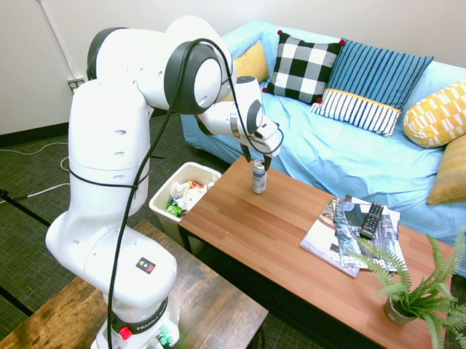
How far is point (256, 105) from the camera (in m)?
0.797
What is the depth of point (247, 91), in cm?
80.5
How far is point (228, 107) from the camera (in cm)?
79.7
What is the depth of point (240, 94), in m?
0.803
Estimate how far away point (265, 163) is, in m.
1.009
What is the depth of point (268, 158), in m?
0.987
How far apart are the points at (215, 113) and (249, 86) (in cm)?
12.0
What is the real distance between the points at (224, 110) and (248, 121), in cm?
7.4
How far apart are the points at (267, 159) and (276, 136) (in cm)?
10.6
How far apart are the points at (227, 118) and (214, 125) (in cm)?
4.5
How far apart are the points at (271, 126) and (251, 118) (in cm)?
14.0
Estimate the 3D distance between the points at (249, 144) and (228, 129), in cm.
20.0
